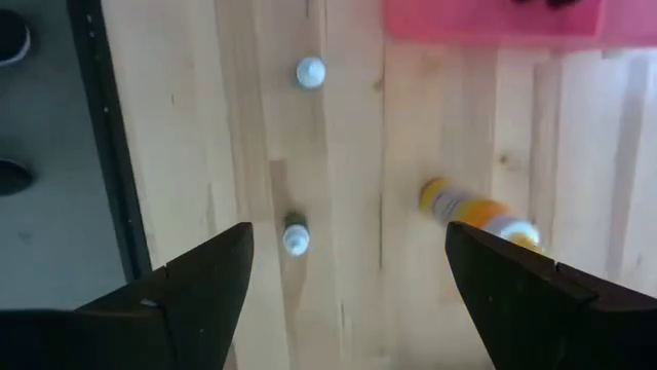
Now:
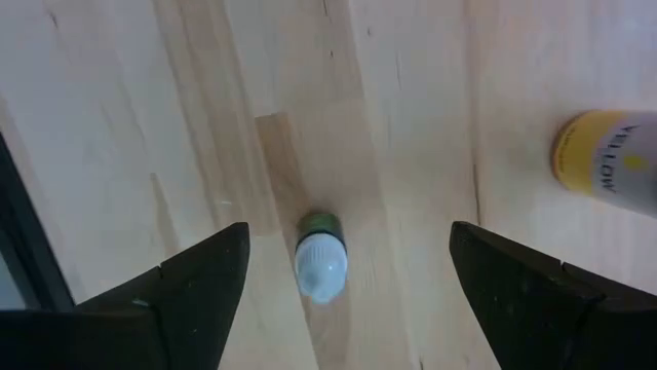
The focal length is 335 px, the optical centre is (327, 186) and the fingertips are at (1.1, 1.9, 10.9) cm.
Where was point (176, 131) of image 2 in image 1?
[226, 163]
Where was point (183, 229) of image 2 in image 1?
[219, 218]
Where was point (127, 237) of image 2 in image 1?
[187, 220]
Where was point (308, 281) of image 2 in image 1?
[291, 244]
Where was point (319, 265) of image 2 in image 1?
[298, 237]
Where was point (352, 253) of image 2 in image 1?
[312, 235]
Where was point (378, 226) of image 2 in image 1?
[327, 224]
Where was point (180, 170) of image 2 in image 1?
[224, 184]
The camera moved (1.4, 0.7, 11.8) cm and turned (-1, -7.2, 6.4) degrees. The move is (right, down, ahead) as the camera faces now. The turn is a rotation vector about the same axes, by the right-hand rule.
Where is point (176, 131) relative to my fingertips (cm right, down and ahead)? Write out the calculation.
Same point in image 1: (226, 163)
Lens distortion: small
Without the rotation = (226, 163) rotated by (1, 7.2, -6.4) degrees = (268, 167)
Disparity in x = 268 − 176 = 92 px
Pixels from centre = 268 − 327 = -59 px
Depth = (focal length × move right − pixels from centre × move ahead) / disparity = (335 × 1.4 − (-59) × 11.8) / 92 = (469 − (-696.2)) / 92 = 1165.2 / 92 = 12.7 cm
Right of the camera = (x − centre x) × depth / focal length = (176 − 327) × 12.7 / 335 = -5.7 cm
Down from the camera = (y − centre y) × depth / focal length = (131 − 186) × 12.7 / 335 = -2.1 cm
From the fingertips = (right, down, depth) − fingertips = (-5.7, -2.1, 12.7) − (1.1, 1.9, 10.9) = (-6.8, -4.0, 1.8) cm
Between the fingers? no
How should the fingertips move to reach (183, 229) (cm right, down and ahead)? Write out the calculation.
Same point in image 1: (219, 218)
Lens distortion: small
Without the rotation = (219, 218) rotated by (1, 7.2, -6.4) degrees = (268, 220)
Disparity in x = 268 − 183 = 85 px
Pixels from centre = 268 − 327 = -59 px
Depth = (focal length × move right − pixels from centre × move ahead) / disparity = (335 × 1.4 − (-59) × 11.8) / 85 = (469 − (-696.2)) / 85 = 1165.2 / 85 = 13.7 cm
Right of the camera = (x − centre x) × depth / focal length = (183 − 327) × 13.7 / 335 = -5.9 cm
Down from the camera = (y − centre y) × depth / focal length = (229 − 186) × 13.7 / 335 = 1.8 cm
From the fingertips = (right, down, depth) − fingertips = (-5.9, 1.8, 13.7) − (1.1, 1.9, 10.9) = (-7.0, -0.1, 2.8) cm
Between the fingers? no
